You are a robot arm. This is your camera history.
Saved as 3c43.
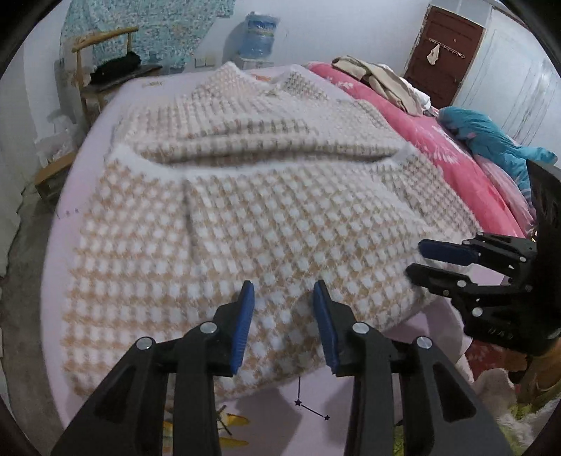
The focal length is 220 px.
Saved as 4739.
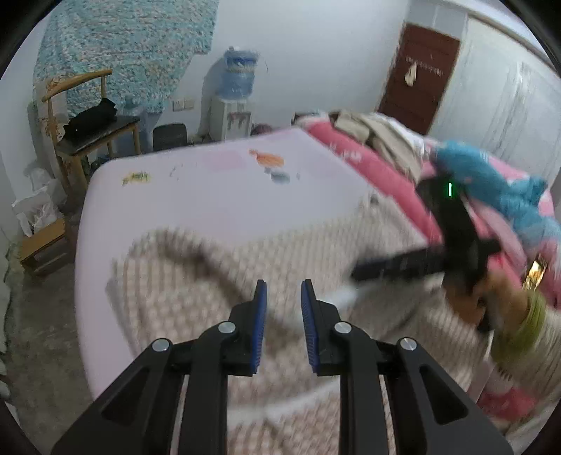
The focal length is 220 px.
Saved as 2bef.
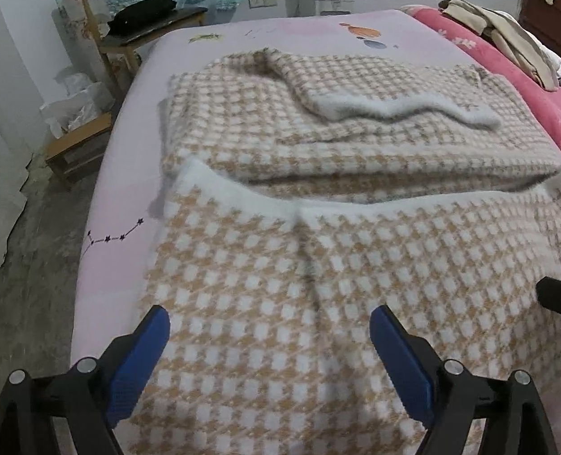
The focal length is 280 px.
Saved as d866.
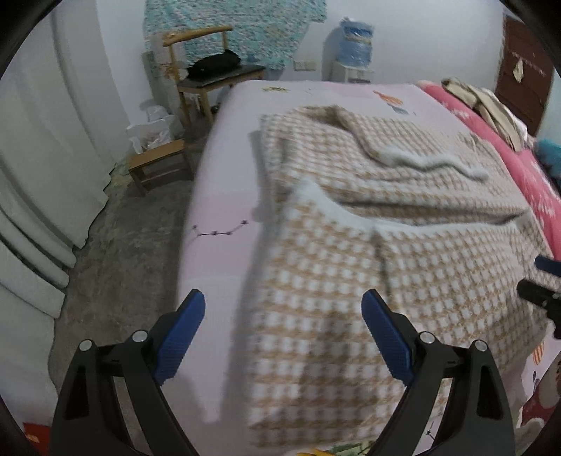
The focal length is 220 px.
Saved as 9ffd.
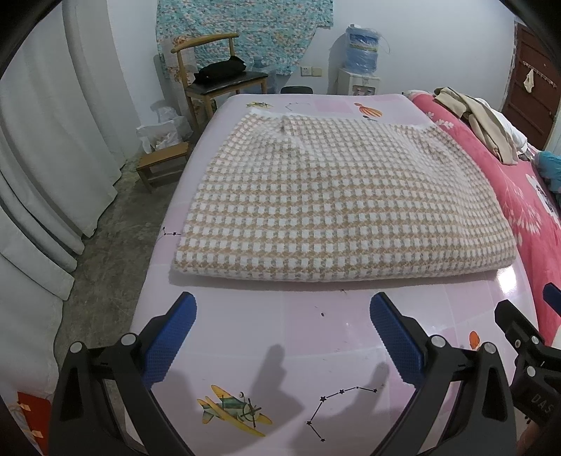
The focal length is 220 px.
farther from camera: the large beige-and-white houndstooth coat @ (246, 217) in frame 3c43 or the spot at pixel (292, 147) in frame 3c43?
The spot at pixel (292, 147) in frame 3c43
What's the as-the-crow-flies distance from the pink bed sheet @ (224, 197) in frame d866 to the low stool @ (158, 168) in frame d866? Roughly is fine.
89 centimeters
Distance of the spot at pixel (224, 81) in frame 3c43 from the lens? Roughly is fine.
29 centimeters
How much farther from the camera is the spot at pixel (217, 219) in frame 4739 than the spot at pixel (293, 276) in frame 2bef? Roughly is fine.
16 centimeters
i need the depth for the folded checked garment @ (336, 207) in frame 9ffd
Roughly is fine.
20 centimeters
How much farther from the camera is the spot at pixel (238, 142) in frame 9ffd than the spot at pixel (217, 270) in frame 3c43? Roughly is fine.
15 centimeters
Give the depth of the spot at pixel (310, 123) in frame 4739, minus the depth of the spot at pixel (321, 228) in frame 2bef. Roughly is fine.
46 centimeters
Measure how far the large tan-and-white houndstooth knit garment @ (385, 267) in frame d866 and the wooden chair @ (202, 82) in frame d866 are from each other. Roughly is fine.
101 centimeters
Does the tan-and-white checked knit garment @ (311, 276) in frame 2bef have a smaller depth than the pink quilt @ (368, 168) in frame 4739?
Yes
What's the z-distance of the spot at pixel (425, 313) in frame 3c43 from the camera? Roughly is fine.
17 centimeters
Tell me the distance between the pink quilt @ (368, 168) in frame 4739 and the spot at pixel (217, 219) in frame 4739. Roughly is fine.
38 centimeters
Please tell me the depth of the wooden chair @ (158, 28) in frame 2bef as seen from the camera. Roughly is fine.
70 centimeters
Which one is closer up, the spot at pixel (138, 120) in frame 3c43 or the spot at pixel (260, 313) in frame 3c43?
The spot at pixel (260, 313) in frame 3c43
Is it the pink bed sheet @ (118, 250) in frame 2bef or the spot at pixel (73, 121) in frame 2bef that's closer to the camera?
The pink bed sheet @ (118, 250) in frame 2bef
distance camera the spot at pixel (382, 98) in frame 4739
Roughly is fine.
216 centimeters
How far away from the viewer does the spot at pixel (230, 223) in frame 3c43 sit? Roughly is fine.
14 centimeters
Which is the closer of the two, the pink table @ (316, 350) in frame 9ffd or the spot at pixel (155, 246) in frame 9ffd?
The pink table @ (316, 350) in frame 9ffd
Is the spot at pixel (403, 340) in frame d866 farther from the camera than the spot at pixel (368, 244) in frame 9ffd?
No
